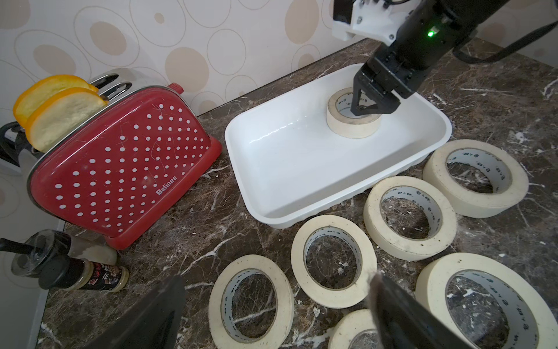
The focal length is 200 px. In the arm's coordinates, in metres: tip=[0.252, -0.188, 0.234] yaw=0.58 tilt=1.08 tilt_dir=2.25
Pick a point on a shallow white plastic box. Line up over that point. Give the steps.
Shallow white plastic box: pixel (301, 169)
Going straight down, the gripper lands at: (305, 307)
Offset right in the image ≈ 0.010 m (measured parallel to the ground, though from here the point appears left of the landing spot)
Offset up in the image ≈ 0.222 m
Image right, in the arm's axes = (cos(yaw), sin(yaw)) = (cos(0.58), sin(0.58)) = (0.836, 0.548)
Image up, in the arm's axes = (-sin(yaw), cos(yaw)) = (-0.548, 0.836)
Move = offset right × image right + offset up × image up = 0.010 × (0.836, 0.548) + 0.222 × (-0.548, 0.836) = (-0.113, 0.191) m
Target = tip + move = (0.252, -0.188) + (-0.113, 0.191) = (0.139, 0.003) m
Distance to move = √((-0.113)² + 0.191²) = 0.222 m
Lined up before moving (within 0.02 m)? 0.222 ≥ 0.02, so no
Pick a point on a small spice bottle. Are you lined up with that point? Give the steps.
Small spice bottle: pixel (66, 273)
Going straight down, the gripper lands at: (305, 307)
Offset right in the image ≈ -0.316 m
Offset up in the image ≈ 0.035 m
Image right, in the arm's axes = (cos(yaw), sin(yaw)) = (cos(0.58), sin(0.58)) = (0.836, 0.548)
Image up, in the arm's axes = (-sin(yaw), cos(yaw)) = (-0.548, 0.836)
Move = offset right × image right + offset up × image up = -0.316 × (0.836, 0.548) + 0.035 × (-0.548, 0.836) = (-0.283, -0.144) m
Target = tip + move = (0.252, -0.188) + (-0.283, -0.144) = (-0.031, -0.332) m
Distance to move = √((-0.283)² + (-0.144)²) = 0.318 m
Lined up (within 0.02 m)? 0.318 ≥ 0.02, so no
